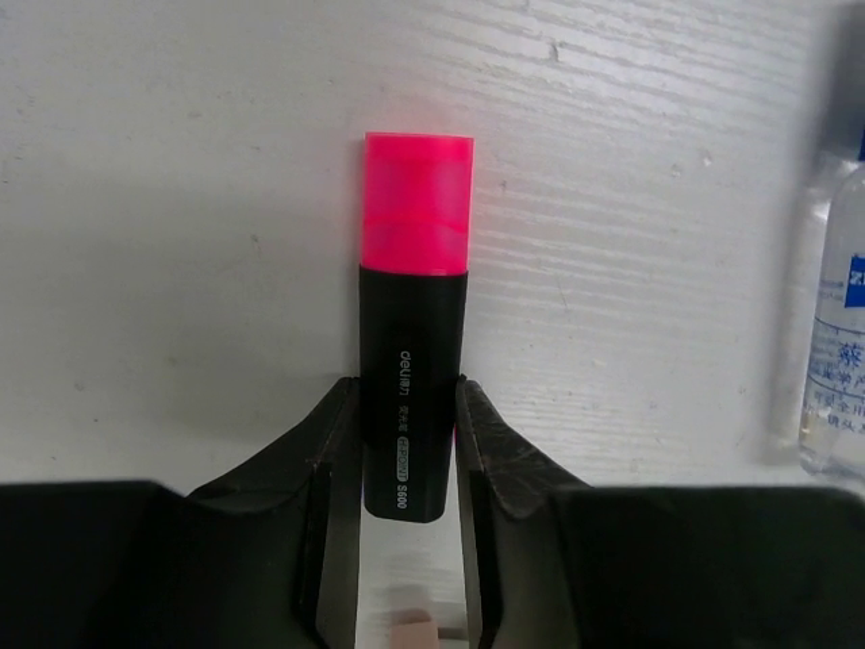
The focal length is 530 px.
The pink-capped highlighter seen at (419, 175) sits 5 inches from the camera.
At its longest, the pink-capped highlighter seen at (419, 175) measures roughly 4 inches.
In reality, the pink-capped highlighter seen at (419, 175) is 1 inch wide.
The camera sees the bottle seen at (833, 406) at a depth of 6 inches.
